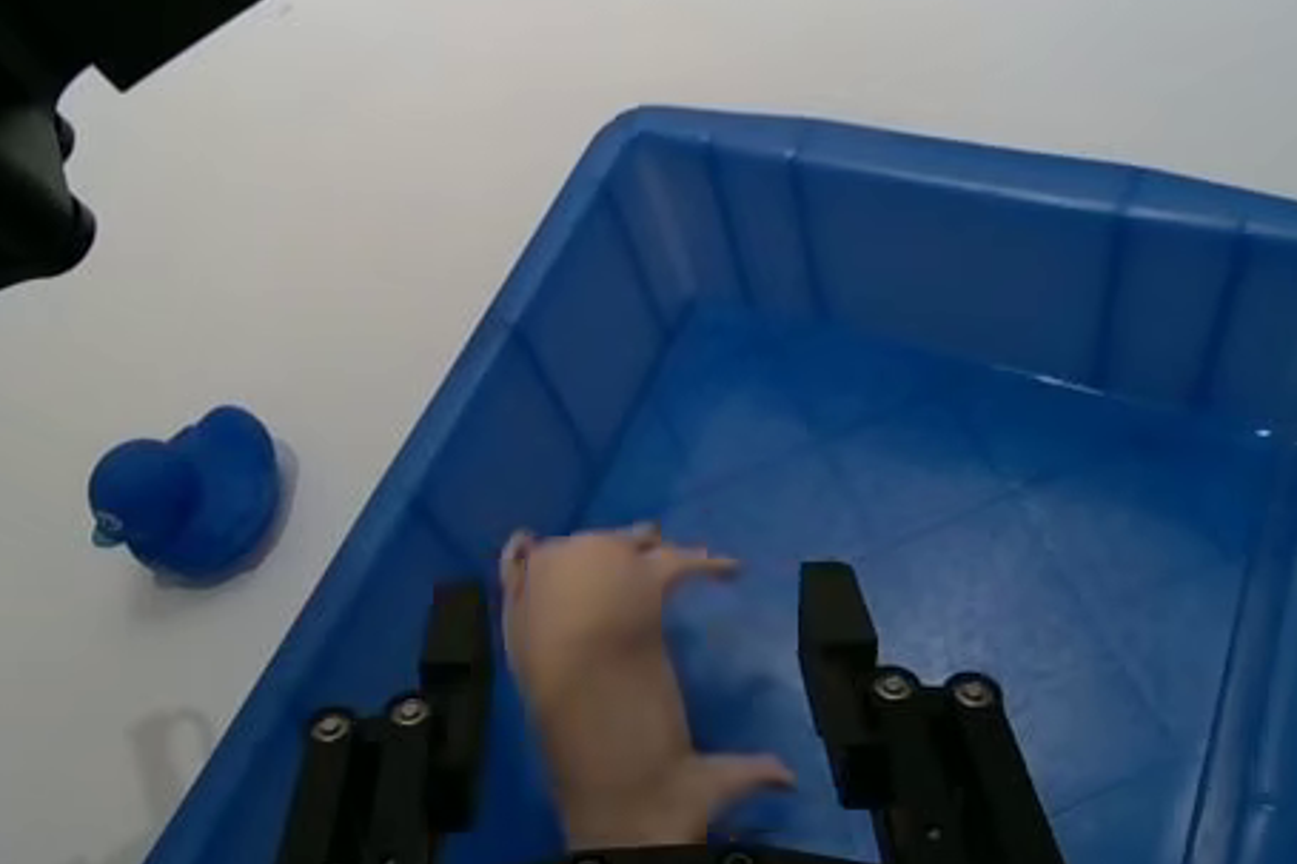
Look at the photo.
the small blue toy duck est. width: 2.1 in.
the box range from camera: 9.9 in.
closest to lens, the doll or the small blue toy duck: The doll.
